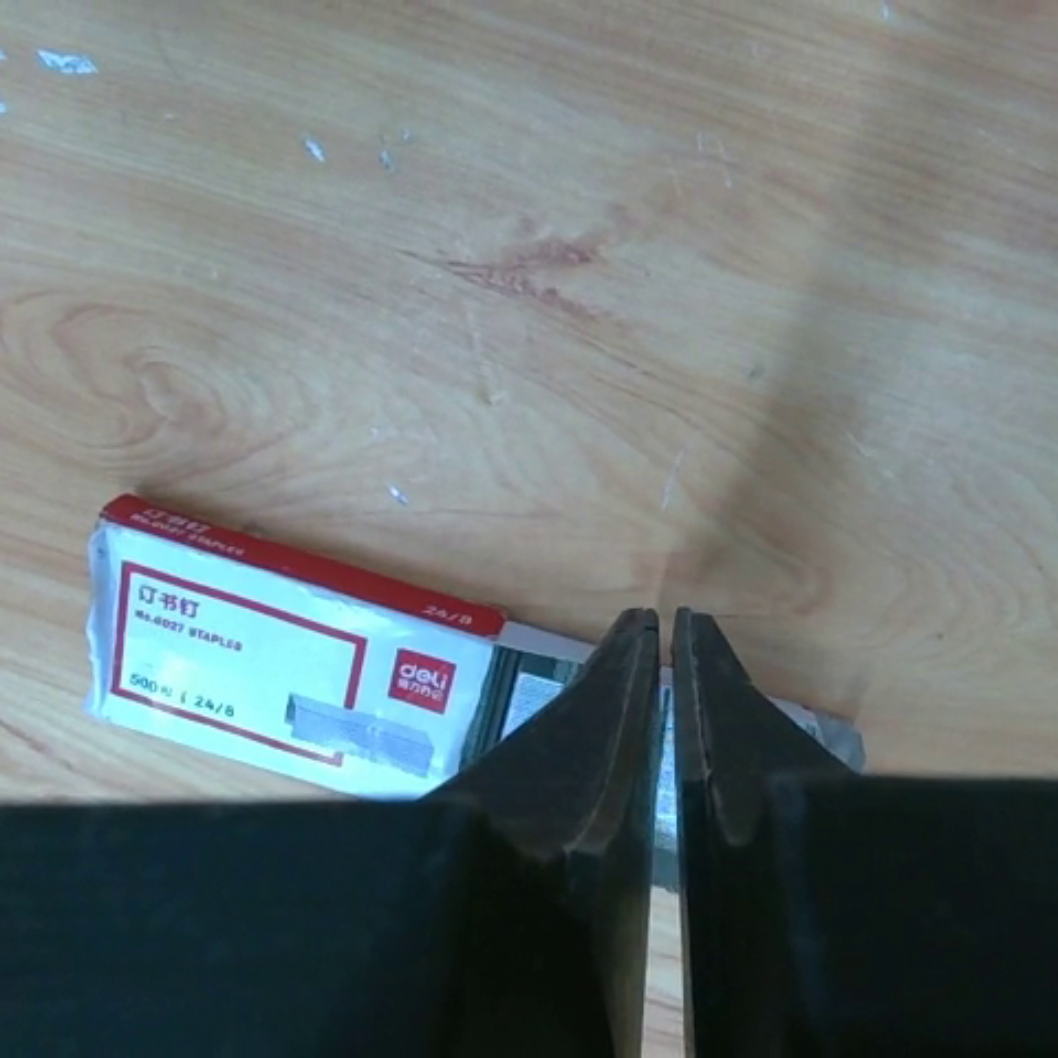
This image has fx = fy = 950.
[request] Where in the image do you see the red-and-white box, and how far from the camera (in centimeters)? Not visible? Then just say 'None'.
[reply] (x=281, y=640), 15.7 cm
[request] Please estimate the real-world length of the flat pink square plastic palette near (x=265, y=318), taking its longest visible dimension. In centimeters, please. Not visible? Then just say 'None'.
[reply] None
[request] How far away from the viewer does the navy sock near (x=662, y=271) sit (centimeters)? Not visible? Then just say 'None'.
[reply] None
